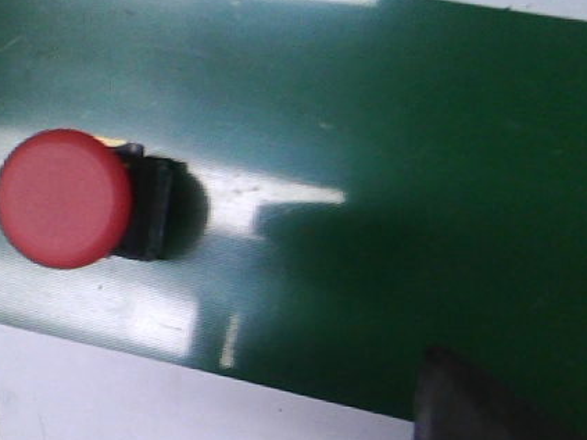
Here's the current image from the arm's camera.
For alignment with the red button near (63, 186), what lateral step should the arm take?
My estimate is 40mm to the left.
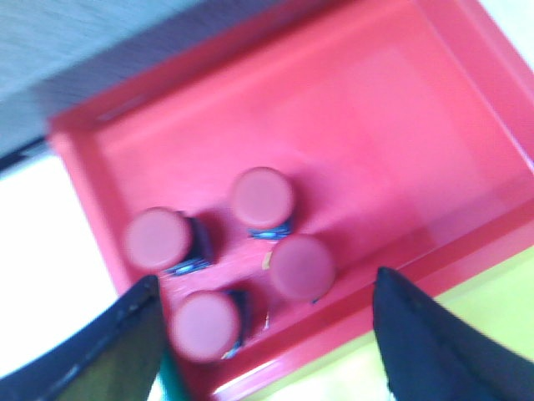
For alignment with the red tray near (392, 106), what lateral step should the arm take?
My estimate is 96mm to the right.
